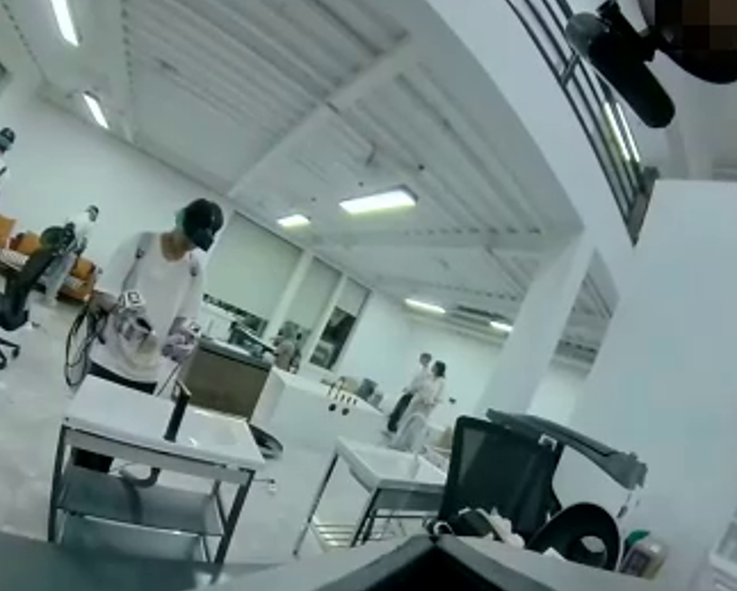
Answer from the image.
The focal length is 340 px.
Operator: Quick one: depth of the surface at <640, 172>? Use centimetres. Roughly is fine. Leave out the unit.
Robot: 276
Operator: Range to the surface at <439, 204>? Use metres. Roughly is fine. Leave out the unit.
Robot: 3.41
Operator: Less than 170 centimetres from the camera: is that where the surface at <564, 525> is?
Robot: yes
